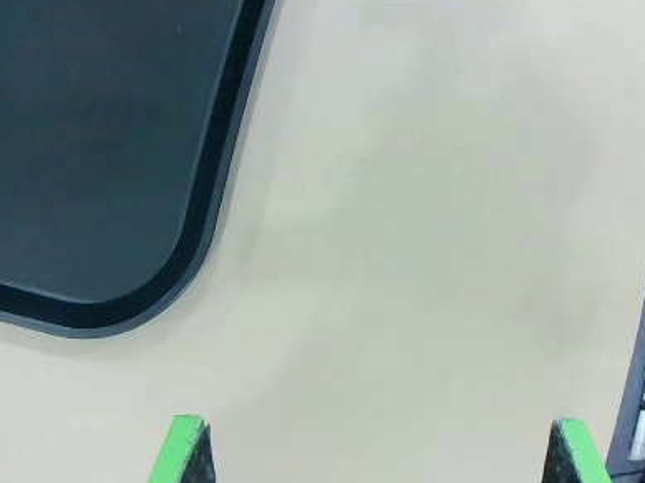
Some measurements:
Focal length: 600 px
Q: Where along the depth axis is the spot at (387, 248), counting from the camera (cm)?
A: 29.0 centimetres
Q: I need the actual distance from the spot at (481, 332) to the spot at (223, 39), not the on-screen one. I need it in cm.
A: 19.6 centimetres
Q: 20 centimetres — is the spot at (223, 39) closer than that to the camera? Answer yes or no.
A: No
